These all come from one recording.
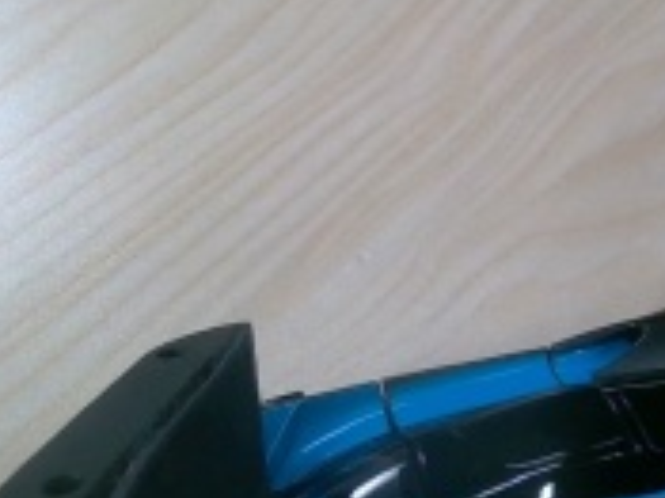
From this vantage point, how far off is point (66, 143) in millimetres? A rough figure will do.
184
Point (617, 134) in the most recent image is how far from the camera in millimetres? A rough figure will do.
180
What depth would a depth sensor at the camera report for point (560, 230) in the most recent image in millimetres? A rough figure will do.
162
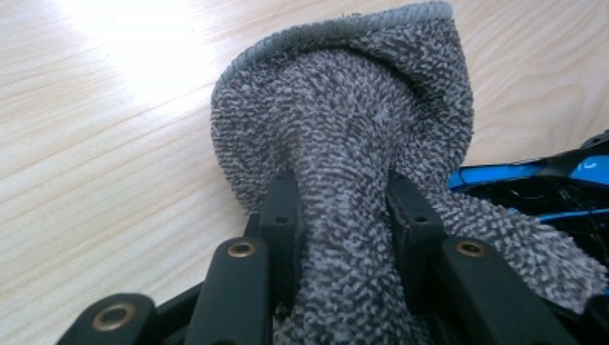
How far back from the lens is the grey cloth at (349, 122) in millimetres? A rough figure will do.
88
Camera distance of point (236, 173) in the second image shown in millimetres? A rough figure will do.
112
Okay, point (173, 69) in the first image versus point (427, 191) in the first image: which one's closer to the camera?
point (427, 191) in the first image
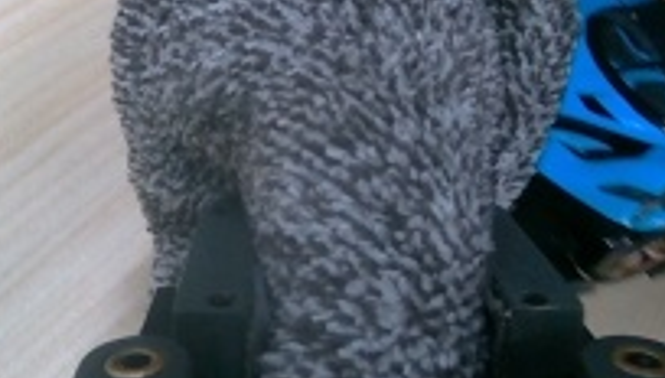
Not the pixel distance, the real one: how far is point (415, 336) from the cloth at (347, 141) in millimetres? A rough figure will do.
23
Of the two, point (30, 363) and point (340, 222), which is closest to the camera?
point (340, 222)
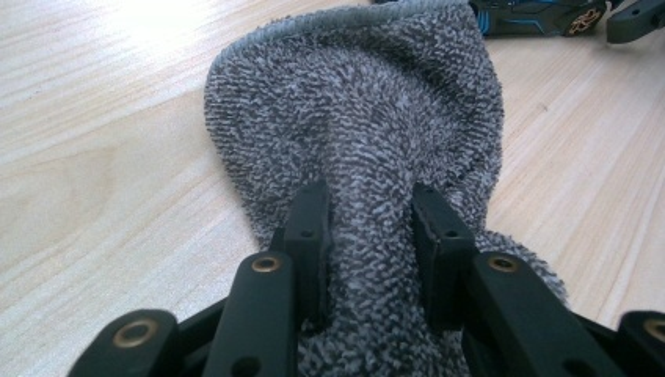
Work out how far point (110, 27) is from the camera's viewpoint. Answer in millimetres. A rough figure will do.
153
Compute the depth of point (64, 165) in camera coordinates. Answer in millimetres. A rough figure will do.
120
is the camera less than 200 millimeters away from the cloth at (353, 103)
yes
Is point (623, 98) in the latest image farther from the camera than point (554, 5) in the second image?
no
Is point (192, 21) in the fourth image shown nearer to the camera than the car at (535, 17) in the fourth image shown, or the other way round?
point (192, 21) in the fourth image shown
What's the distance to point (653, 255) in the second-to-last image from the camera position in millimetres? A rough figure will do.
143
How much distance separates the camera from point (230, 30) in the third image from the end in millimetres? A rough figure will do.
209
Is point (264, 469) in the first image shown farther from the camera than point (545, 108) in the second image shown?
no
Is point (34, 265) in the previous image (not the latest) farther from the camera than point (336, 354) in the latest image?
yes
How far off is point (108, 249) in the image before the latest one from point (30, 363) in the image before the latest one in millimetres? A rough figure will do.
33
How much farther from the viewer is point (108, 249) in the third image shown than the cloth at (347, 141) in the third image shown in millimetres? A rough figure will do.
90
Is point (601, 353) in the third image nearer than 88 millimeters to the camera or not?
yes
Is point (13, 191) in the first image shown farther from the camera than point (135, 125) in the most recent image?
yes
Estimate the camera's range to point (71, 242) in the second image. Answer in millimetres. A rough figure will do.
123
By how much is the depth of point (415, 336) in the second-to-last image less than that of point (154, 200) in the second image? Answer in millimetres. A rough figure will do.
66
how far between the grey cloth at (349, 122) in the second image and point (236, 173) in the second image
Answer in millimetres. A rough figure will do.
44
